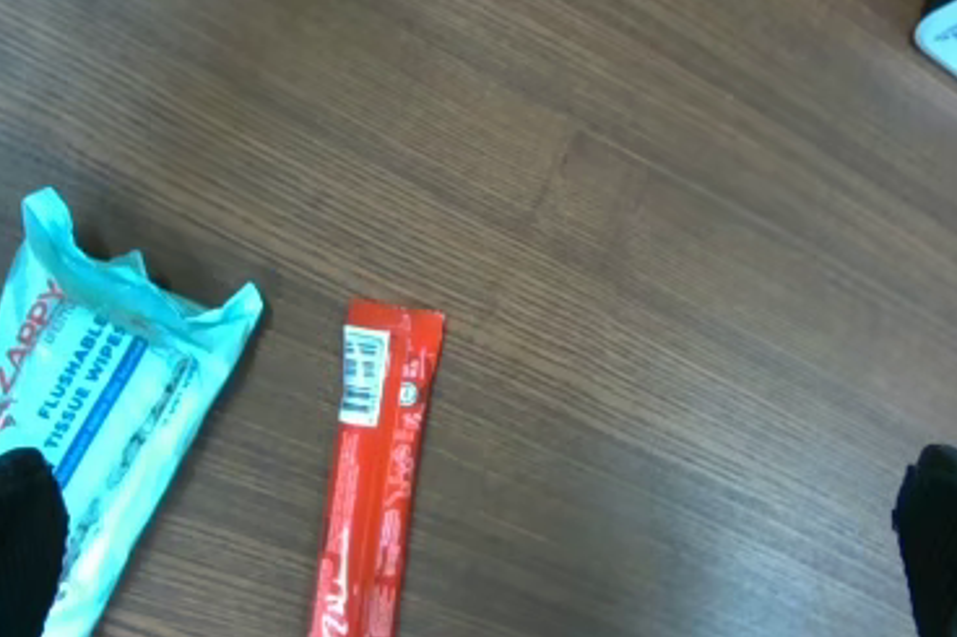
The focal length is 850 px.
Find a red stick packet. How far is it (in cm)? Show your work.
Position in the image: (393, 336)
Edge pixels: (333, 480), (411, 490)
Span in the image = √((411 - 333)² + (490 - 480)²) = 79 px
Physical span ≈ 2.7 cm
Depth = focal length × physical span / span in the image = 850 × 2.7 / 79 = 29.1 cm
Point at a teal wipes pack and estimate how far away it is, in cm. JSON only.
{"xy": [94, 380], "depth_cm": 24.1}
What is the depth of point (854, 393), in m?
0.37
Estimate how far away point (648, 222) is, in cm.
34.4
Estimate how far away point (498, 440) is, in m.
0.31
